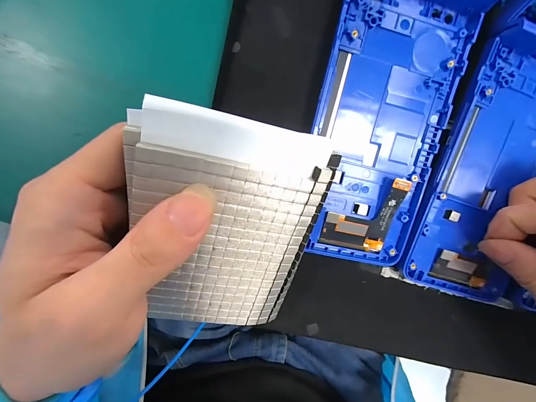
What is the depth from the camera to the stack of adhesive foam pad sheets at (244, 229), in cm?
12.3
